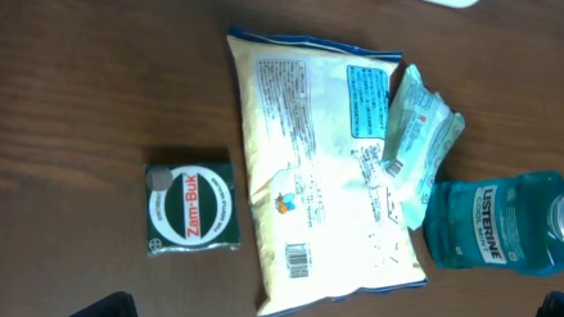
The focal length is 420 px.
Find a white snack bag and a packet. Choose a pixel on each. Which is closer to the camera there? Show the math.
White snack bag: at (337, 252), depth ≈ 30.3 cm
Packet: at (425, 126), depth ≈ 36.0 cm
Comparison: 30.3 < 36.0
Closer: white snack bag
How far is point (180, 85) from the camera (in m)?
0.33
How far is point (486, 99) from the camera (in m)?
0.43
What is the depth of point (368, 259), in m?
0.30
